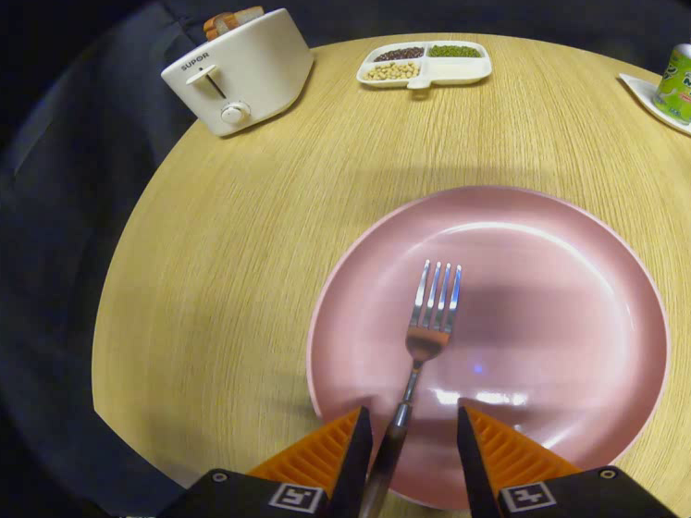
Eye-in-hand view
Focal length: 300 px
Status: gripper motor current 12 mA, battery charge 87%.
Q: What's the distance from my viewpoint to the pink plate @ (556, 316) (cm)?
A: 14.4 cm
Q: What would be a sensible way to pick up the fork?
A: Grip it by its dark handle.
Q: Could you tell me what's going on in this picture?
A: A gripper with orange pads is over a round wooden table, with a fork on a pink plate in front of it and a white toaster, a divided dish of beans and a green container farther back.
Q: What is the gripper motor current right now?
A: 12 mA
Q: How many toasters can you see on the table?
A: There is one toaster on the table.
